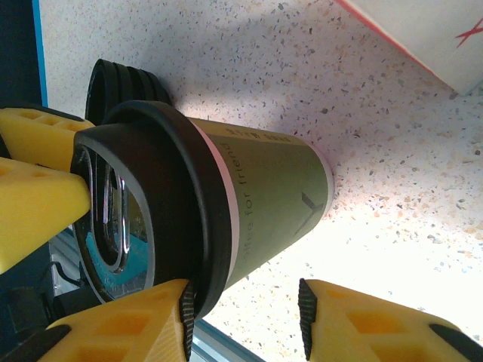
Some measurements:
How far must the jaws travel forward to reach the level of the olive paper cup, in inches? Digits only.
0.7
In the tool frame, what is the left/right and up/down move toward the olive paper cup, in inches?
left: 0.3, up: 1.0
